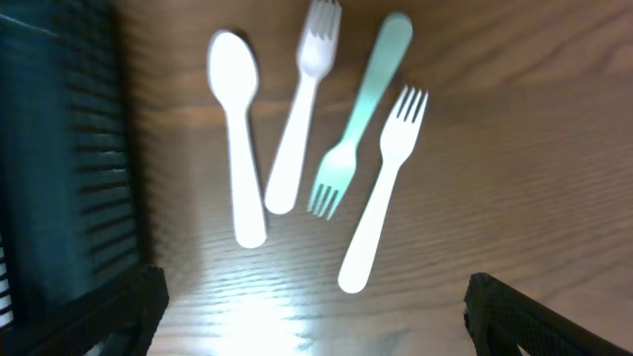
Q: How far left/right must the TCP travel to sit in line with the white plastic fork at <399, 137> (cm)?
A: 6.4 centimetres to the right.
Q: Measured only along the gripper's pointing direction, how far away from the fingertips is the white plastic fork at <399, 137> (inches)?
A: Approximately 6.4 inches.
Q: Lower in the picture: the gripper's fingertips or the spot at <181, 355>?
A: The spot at <181, 355>.
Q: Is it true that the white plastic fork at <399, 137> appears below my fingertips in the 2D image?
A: No.
